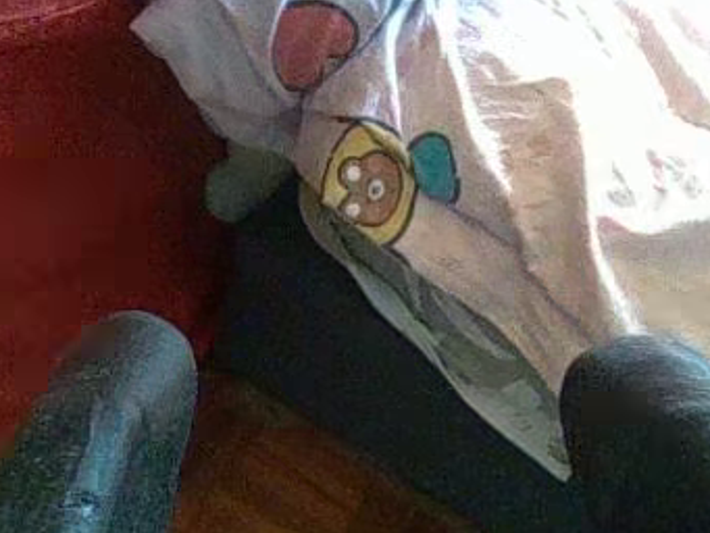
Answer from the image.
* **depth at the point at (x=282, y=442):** 865 millimeters
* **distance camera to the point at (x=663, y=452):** 78 millimeters
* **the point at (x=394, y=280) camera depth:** 640 millimeters
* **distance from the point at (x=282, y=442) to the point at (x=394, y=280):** 302 millimeters
